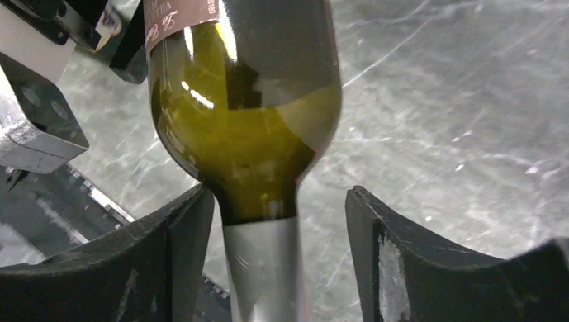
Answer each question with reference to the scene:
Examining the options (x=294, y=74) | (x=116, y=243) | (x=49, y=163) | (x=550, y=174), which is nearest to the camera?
(x=116, y=243)

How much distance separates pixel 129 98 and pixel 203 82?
42.1cm

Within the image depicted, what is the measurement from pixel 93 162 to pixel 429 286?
52.5 cm

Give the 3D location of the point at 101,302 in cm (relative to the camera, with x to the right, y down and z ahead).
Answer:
(-3.2, 2.5, 6.4)

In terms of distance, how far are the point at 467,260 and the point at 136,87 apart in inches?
19.66

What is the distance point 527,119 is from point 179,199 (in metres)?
0.410

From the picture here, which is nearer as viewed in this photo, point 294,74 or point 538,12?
point 294,74

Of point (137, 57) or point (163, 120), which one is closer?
point (163, 120)

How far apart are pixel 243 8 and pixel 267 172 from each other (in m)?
0.054

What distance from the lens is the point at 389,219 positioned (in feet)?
0.324

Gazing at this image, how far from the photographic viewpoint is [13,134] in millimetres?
135

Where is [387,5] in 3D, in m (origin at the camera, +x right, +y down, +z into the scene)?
(0.126, -0.190, 0.426)

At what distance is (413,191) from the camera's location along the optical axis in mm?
409

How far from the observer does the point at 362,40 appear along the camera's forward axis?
1.410 ft

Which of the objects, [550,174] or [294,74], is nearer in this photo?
[294,74]

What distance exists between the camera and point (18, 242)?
0.507 m

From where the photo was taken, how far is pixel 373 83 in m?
0.424

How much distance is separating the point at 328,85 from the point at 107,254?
8.7 cm

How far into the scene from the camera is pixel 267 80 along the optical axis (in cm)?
11.7

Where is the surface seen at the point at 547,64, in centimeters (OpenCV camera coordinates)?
(29.6, -10.8, 38.6)

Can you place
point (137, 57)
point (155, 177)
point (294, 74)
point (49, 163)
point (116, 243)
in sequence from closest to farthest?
1. point (116, 243)
2. point (294, 74)
3. point (49, 163)
4. point (137, 57)
5. point (155, 177)

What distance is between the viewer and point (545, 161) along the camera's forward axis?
382mm

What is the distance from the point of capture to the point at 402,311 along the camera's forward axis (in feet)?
0.224
